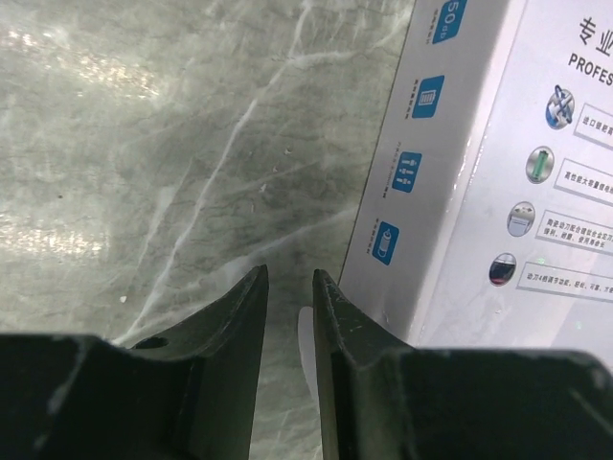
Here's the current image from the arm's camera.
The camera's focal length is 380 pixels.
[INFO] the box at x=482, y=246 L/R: Right.
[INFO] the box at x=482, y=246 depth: 135 mm.
